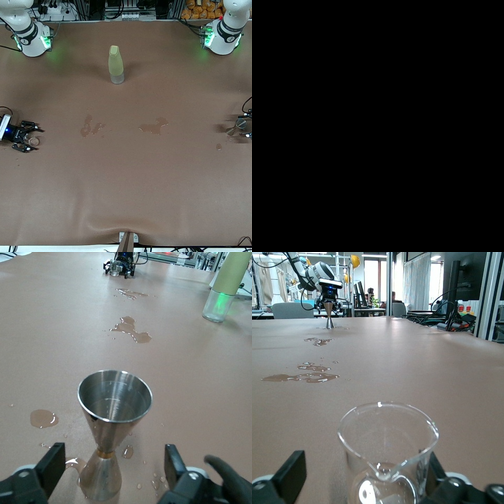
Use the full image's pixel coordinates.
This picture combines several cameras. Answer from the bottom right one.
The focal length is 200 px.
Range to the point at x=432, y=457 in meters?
0.134
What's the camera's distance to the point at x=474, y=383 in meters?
0.318
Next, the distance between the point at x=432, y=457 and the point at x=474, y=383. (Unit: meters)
0.221
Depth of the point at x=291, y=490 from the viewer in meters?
0.122
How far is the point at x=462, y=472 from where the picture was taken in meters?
0.153
